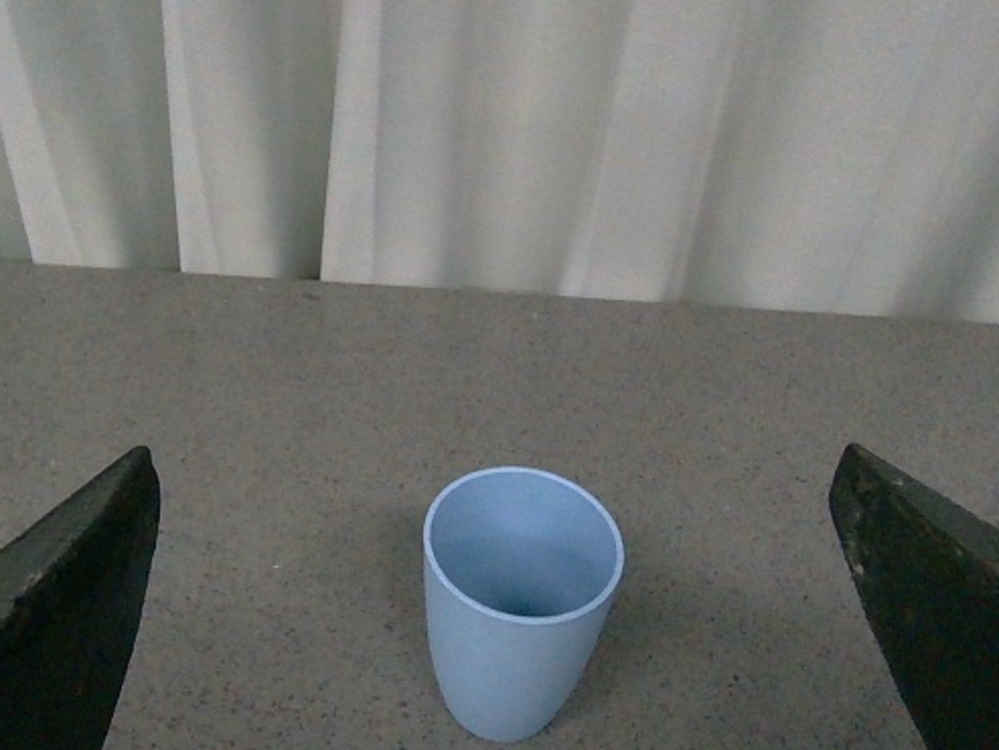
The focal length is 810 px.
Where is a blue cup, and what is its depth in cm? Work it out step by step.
Position in the image: (525, 558)
Edges: (524, 469), (524, 736)
Size in pixels = 736 - 469 = 267 px
Physical size ≈ 11.5 cm
Distance from the camera = focal length · physical size / size in pixels = 810 · 11.5 / 267 = 34.9 cm
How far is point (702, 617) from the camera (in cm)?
41.5
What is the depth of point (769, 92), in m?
0.59
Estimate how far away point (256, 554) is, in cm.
44.1
